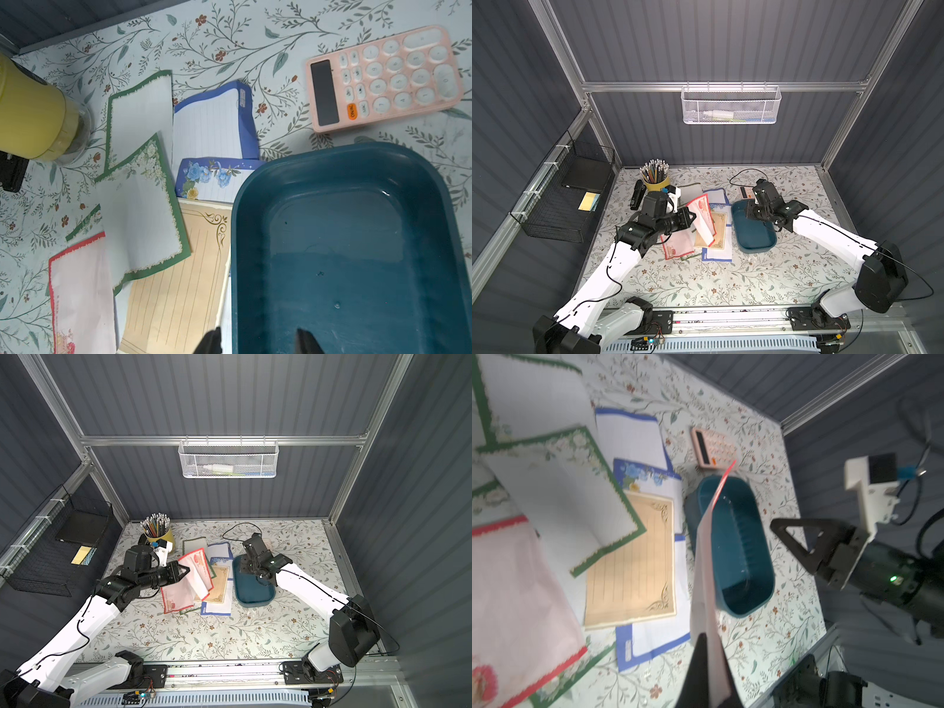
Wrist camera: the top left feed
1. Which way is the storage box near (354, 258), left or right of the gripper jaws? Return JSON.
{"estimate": "right"}
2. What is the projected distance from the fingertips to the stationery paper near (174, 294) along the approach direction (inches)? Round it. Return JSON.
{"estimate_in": 6}
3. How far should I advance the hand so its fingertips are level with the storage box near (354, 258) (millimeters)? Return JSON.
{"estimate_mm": 125}
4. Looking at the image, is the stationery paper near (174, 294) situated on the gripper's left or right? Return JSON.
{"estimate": "left"}
